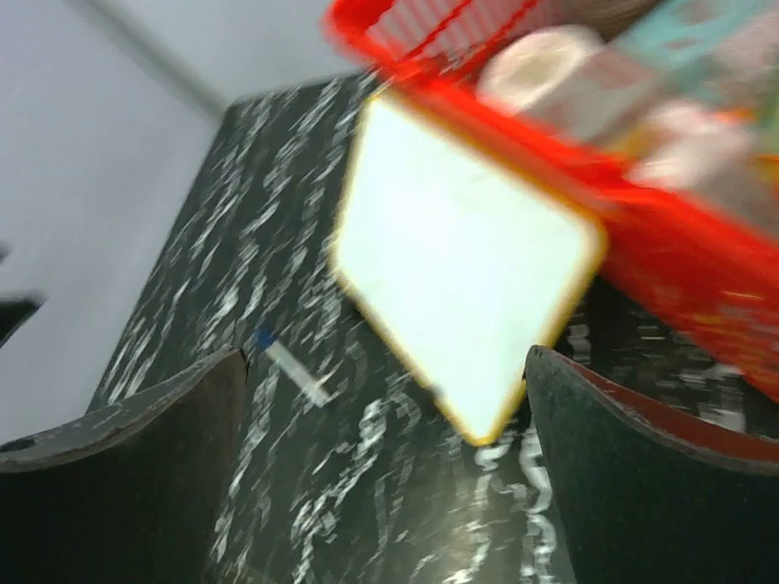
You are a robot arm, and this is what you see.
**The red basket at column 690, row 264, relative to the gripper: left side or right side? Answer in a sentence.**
In this image, the red basket at column 690, row 264 sits on the gripper's right.

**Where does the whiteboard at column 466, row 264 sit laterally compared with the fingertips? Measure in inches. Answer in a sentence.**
In the left-right direction, the whiteboard at column 466, row 264 is displaced from the claw by 2.4 inches right.

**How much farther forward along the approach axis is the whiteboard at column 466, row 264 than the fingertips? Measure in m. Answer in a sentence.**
Measured along the approach axis, the fingertips are short of the whiteboard at column 466, row 264 by 0.187 meters.

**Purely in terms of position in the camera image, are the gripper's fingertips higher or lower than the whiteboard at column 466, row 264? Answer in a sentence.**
The gripper's fingertips are lower in the camera image.

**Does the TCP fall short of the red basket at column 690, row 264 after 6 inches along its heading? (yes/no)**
no

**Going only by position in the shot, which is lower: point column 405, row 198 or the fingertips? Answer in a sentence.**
The fingertips are lower in the shot.

